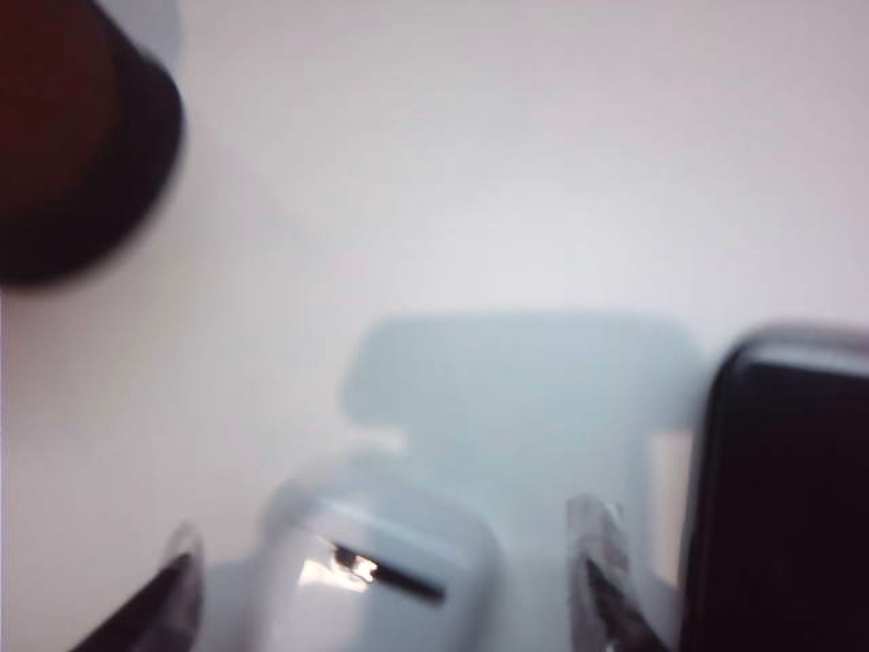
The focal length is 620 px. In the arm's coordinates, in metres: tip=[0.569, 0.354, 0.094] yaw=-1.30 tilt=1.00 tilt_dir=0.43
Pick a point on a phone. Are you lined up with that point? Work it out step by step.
Phone: pixel (786, 503)
Where the gripper would land if lowered straight down: (434, 575)
Offset right in the picture ≈ 0.067 m
Offset up in the picture ≈ 0.015 m
Picture right, in the arm's axes = (cos(yaw), sin(yaw)) = (cos(-1.30), sin(-1.30)) = (0.267, -0.964)
Picture up, in the arm's axes = (-sin(yaw), cos(yaw)) = (0.964, 0.267)
Move = offset right · picture right + offset up · picture up = 0.067 · (0.267, -0.964) + 0.015 · (0.964, 0.267) = (0.032, -0.061) m
Goal = tip + move = (0.569, 0.354) + (0.032, -0.061) = (0.601, 0.293) m
Length of the move = √(0.032² + (-0.061)²) = 0.069 m
Lined up (within 0.02 m)? 0.069 ≥ 0.02, so no
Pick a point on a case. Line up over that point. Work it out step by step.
Case: pixel (382, 556)
Where the gripper would land if lowered straight down: (434, 575)
Offset right in the picture ≈ -0.011 m
Offset up in the picture ≈ 0.004 m
Picture right, in the arm's axes = (cos(yaw), sin(yaw)) = (cos(-1.30), sin(-1.30)) = (0.267, -0.964)
Picture up, in the arm's axes = (-sin(yaw), cos(yaw)) = (0.964, 0.267)
Move = offset right · picture right + offset up · picture up = -0.011 · (0.267, -0.964) + 0.004 · (0.964, 0.267) = (0.001, 0.012) m
Goal = tip + move = (0.569, 0.354) + (0.001, 0.012) = (0.570, 0.366) m
Length of the move = √(0.001² + 0.012²) = 0.012 m
Lined up before moving (within 0.02 m)? 0.012 < 0.02, so yes
